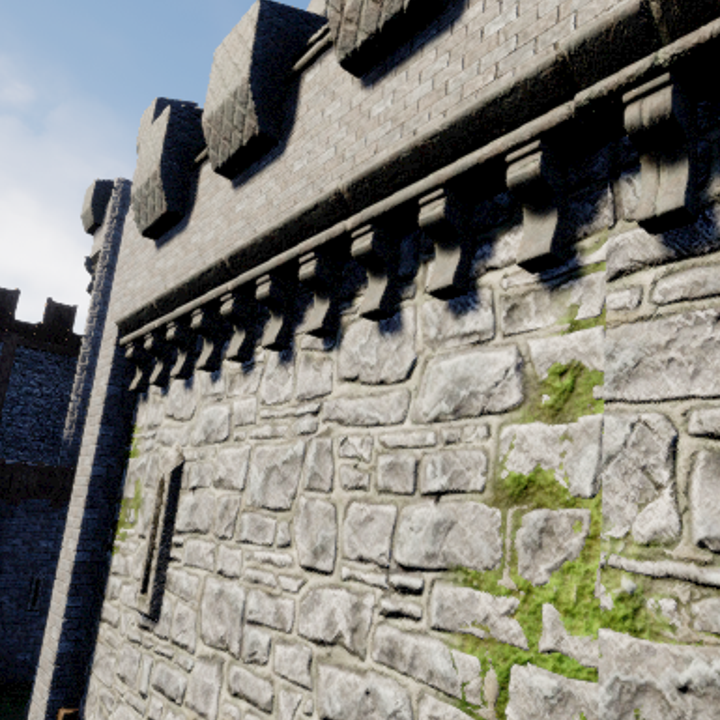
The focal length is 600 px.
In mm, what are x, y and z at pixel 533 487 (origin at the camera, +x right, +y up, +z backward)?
(1257, -919, -4108)

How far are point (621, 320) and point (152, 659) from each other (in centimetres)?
807

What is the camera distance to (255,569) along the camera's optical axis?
6.95 metres

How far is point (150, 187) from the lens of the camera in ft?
34.5

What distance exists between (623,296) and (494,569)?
7.05 feet

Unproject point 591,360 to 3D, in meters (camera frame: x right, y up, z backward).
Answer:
(1.62, -0.01, -3.98)

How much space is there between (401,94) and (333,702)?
18.6ft

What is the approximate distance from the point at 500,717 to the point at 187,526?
589cm

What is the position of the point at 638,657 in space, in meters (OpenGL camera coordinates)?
(1.62, -1.73, -3.18)

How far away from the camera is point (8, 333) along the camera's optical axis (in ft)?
80.7

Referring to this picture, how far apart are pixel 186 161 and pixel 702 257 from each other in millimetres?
8870

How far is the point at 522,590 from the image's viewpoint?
3969 millimetres

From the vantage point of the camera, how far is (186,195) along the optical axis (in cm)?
1037

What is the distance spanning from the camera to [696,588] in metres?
3.02

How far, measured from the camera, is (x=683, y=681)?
295 cm

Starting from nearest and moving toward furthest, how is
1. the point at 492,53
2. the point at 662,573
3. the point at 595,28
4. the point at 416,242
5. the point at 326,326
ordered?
the point at 662,573, the point at 595,28, the point at 492,53, the point at 416,242, the point at 326,326

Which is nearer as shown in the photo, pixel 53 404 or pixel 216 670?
pixel 216 670

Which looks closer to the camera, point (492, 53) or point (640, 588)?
point (640, 588)

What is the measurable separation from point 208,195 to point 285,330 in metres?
3.24

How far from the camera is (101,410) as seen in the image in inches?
460

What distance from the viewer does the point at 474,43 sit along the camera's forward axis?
201 inches

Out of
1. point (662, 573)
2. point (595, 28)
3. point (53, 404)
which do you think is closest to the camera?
point (662, 573)

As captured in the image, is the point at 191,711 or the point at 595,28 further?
the point at 191,711
